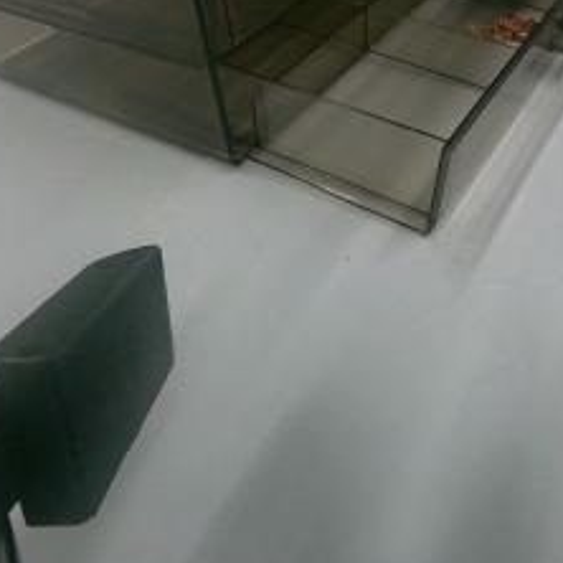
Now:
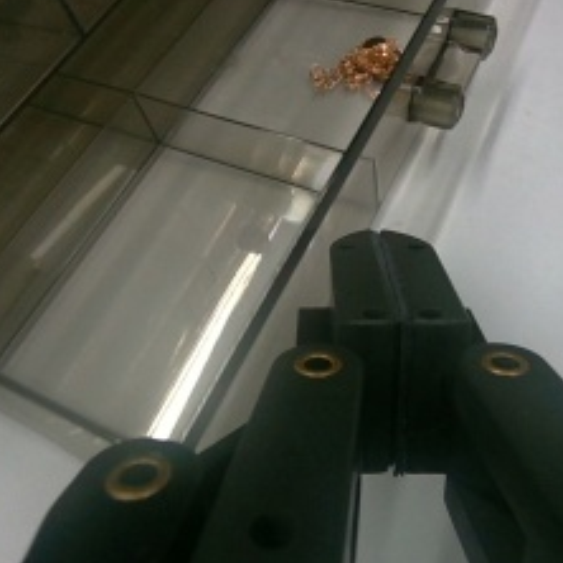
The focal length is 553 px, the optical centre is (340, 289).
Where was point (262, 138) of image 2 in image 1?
[436, 58]
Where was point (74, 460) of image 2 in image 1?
[324, 199]
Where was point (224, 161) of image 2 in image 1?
[410, 67]
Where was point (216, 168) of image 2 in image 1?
[405, 70]
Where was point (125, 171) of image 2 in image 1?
[343, 60]
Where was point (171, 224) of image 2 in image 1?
[375, 94]
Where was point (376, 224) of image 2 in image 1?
[523, 107]
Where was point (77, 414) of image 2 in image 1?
[322, 178]
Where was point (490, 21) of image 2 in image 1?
out of view
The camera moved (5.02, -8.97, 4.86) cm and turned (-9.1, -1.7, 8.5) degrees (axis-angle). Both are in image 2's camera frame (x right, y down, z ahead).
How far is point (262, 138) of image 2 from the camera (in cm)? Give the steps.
In image 1: (436, 58)
Lens distortion: small
With the camera's turn undone = (436, 58) rotated by (9.1, 1.7, -8.5) degrees = (417, -69)
Disparity in y = -69 - 138 = -207 px
Pixels from centre = -69 - 289 = -358 px
Depth = (focal length * move down - pixels from centre * move ahead) / disparity = (553 * (-8.97) - (-358) * 4.86) / (-207) = (-4960.41 - (-1739.88)) / (-207) = -3220.53 / (-207) = 15.6 cm
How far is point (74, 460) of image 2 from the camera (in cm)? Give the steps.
In image 1: (324, 199)
Lens distortion: small
With the camera's turn undone = (324, 199) rotated by (9.1, 1.7, -8.5) degrees = (320, 108)
Disparity in y = 108 - 460 = -352 px
Pixels from centre = 108 - 289 = -181 px
Depth = (focal length * move down - pixels from centre * move ahead) / disparity = (553 * (-8.97) - (-181) * 4.86) / (-352) = (-4960.41 - (-879.66)) / (-352) = -4080.75 / (-352) = 11.6 cm
